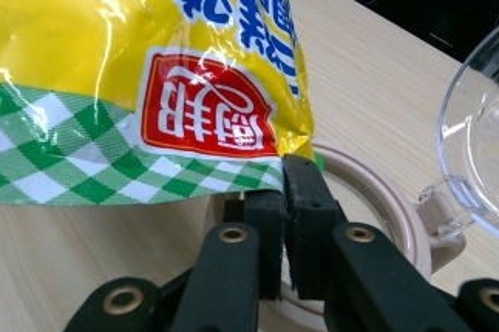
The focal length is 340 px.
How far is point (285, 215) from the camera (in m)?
0.08
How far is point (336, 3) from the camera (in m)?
0.51
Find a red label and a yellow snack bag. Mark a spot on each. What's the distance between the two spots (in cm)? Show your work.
Red label: at (206, 108), depth ≈ 8.5 cm
Yellow snack bag: at (113, 84), depth ≈ 7.1 cm
Gap in the image plane ≈ 1.8 cm
Depth gap = 8.5 - 7.1 = 1.4 cm
Distance = √(gap in the image plane² + depth gap²) = √(1.8² + 1.4²) = 2.3 cm
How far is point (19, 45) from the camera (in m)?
0.06
